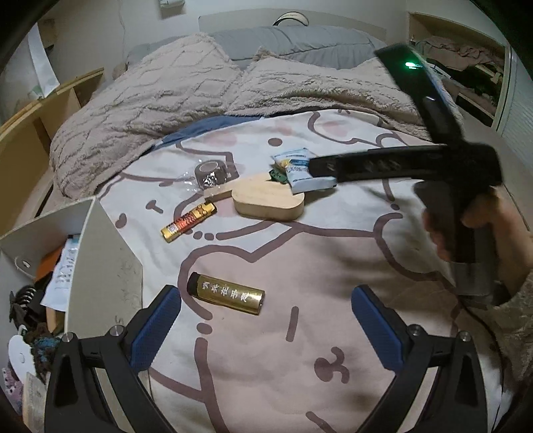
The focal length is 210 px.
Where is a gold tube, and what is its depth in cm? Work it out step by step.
Location: (226, 293)
Endpoints: (221, 306), (228, 281)
Size in pixels = sqrt((228 - 221)^2 + (306 - 281)^2) = 26 px
True size: about 2.5 cm
Distance = focal length * true size / size in pixels = 210 * 2.5 / 26 = 20.2 cm
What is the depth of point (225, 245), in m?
0.234
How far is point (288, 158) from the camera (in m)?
0.274
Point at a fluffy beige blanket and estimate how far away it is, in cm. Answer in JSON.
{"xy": [187, 87], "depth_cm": 43.0}
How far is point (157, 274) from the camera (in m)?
0.213
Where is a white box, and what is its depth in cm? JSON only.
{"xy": [103, 266], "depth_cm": 13.1}
